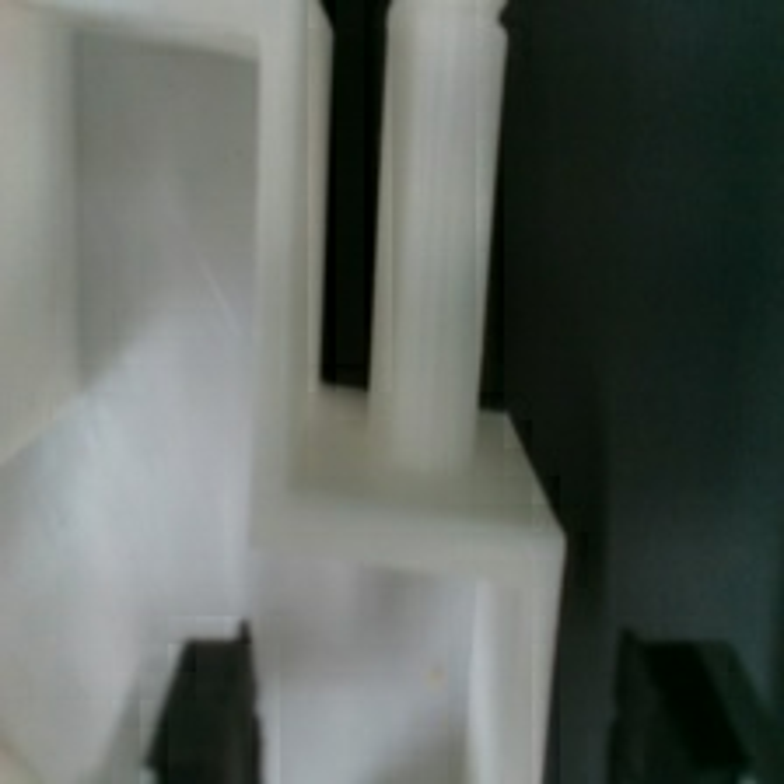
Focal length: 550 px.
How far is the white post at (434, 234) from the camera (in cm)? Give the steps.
Physical size ≈ 1.4 cm
Edge pixels: (381, 232), (489, 237)
Apparent size = sqrt((489 - 381)^2 + (237 - 232)^2) = 108 px
Depth = focal length * physical size / apparent size = 550 * 1.4 / 108 = 7.1 cm
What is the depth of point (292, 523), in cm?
6.1
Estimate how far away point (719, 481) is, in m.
0.09
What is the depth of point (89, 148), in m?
0.08
